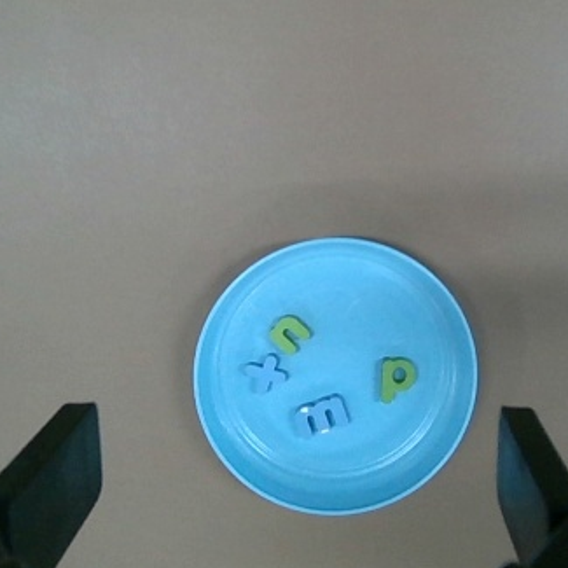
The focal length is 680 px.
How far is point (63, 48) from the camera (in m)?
0.479
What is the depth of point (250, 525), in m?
0.506
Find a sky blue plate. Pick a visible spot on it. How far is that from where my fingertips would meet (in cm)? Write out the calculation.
Where the fingertips would meet: at (298, 445), depth ≈ 16.4 cm
Sky blue plate: at (338, 373), depth ≈ 49.7 cm
Forward = object depth - fingertip depth = 49.7 - 16.4 = 33.3 cm
Right of the fingertips ≈ 0.8 cm
Down from the fingertips ≈ 7.3 cm
Total distance = √(forward² + right² + down²) = √(33.3² + 0.8² + 7.3²) = 34.1 cm
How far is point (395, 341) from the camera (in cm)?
49.8
